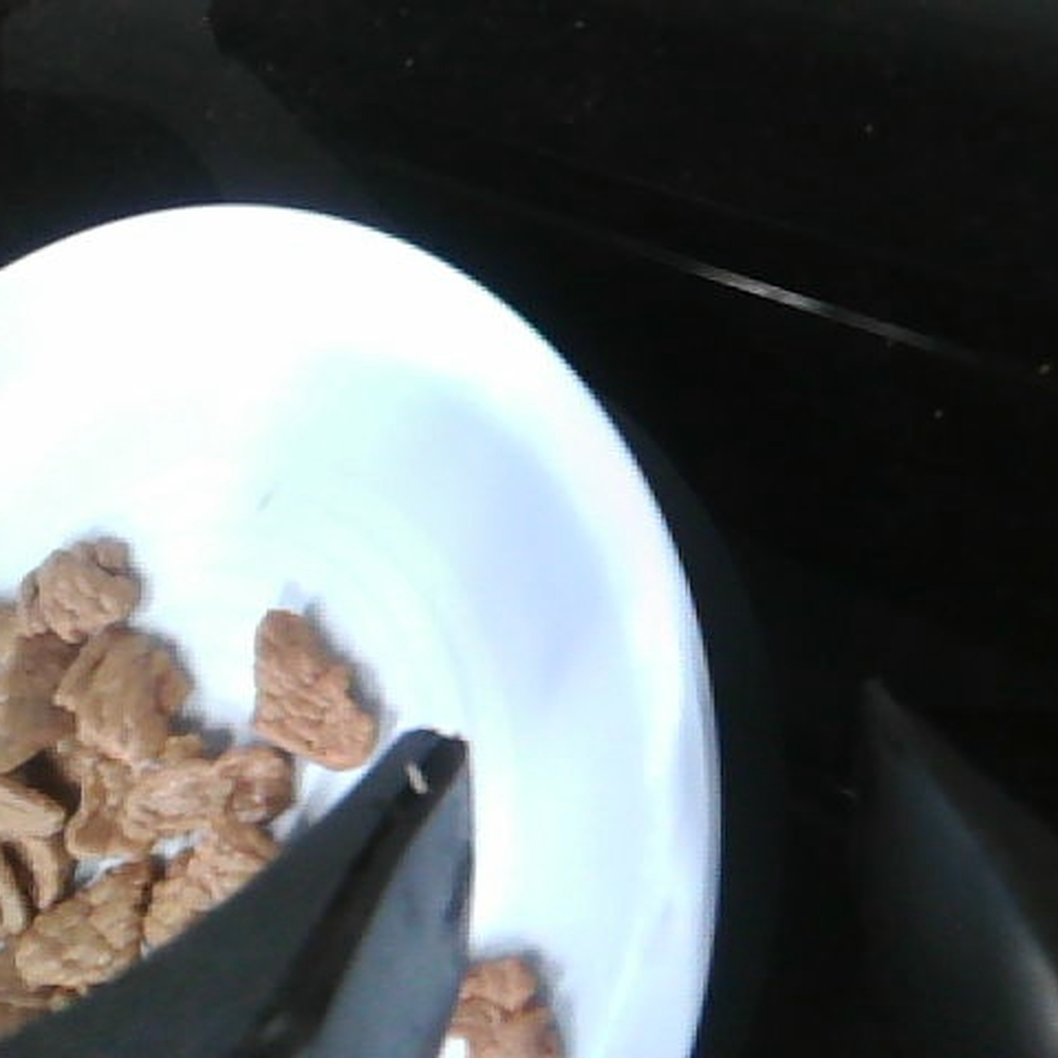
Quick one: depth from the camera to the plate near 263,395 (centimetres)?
18.5 centimetres.
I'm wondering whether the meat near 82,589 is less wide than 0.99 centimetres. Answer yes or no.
No.
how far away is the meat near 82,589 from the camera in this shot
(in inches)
7.3 inches.
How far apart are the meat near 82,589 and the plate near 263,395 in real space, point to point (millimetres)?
44 millimetres.
